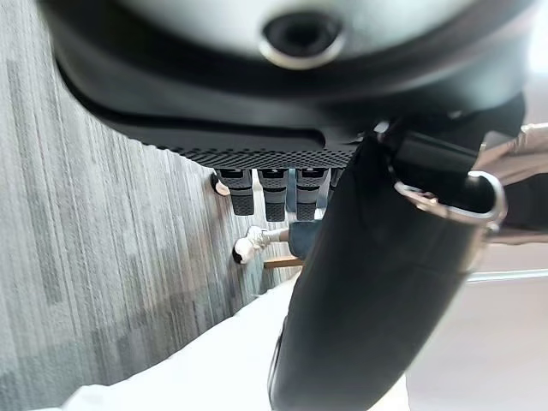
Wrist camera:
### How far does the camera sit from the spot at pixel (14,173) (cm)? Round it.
From where the picture was taken, the spot at pixel (14,173) is about 49 cm away.

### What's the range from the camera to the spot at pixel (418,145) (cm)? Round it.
In this image, the depth of the spot at pixel (418,145) is roughly 6 cm.

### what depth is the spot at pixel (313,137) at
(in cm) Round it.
The distance from the camera to the spot at pixel (313,137) is 7 cm.

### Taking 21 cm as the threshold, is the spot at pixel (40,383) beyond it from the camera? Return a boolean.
True

